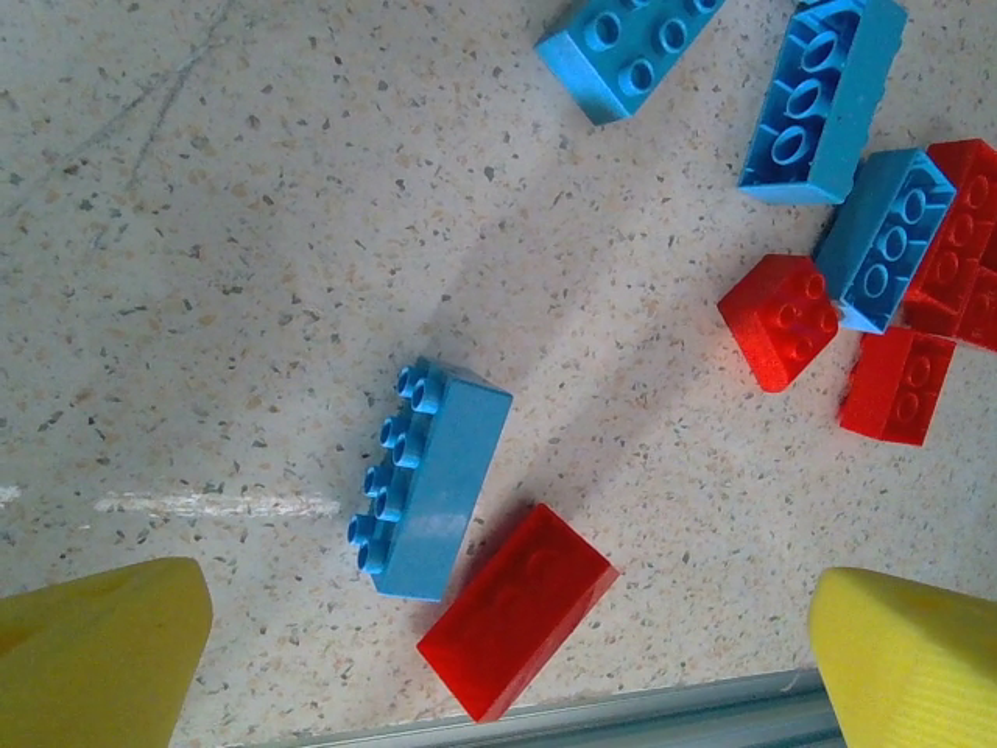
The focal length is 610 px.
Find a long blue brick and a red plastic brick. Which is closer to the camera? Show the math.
Long blue brick: pixel (870, 253), depth ≈ 23.5 cm
Red plastic brick: pixel (517, 611), depth ≈ 19.5 cm
Comparison: 19.5 < 23.5
Closer: red plastic brick
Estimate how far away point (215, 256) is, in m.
0.16
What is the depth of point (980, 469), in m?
0.33
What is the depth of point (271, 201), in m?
0.16
